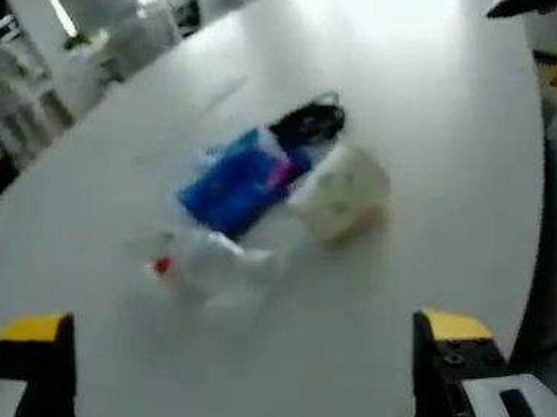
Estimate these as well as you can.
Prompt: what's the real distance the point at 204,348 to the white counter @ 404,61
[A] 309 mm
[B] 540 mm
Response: B

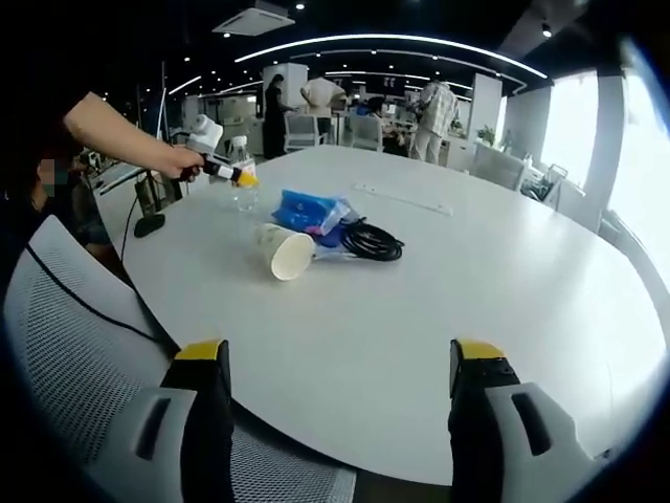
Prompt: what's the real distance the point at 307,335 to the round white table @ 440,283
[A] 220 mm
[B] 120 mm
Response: A

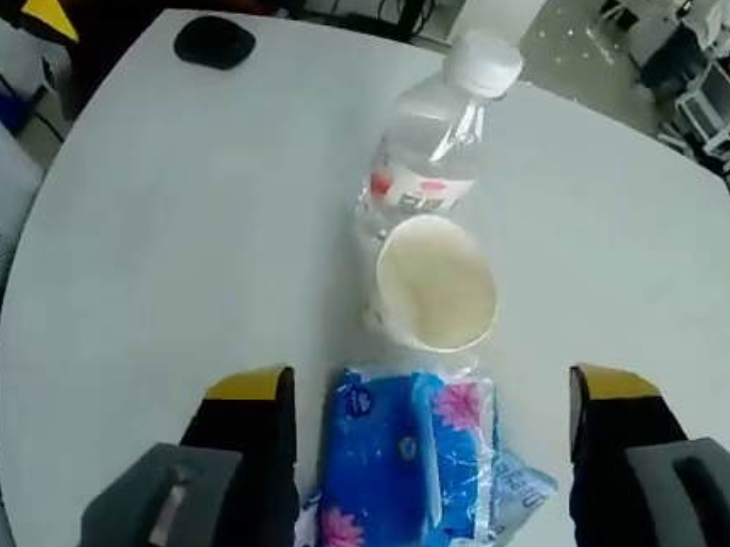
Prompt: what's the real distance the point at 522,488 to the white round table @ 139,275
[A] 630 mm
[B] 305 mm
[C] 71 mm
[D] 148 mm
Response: B

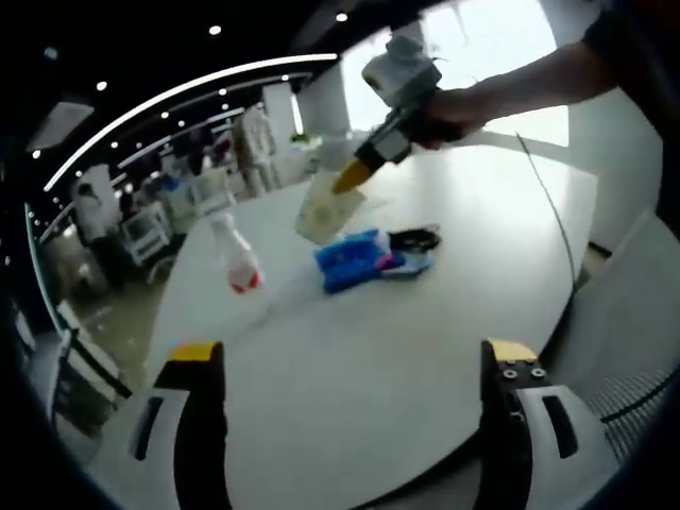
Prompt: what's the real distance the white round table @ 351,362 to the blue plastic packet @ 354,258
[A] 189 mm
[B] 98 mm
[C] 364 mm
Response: A

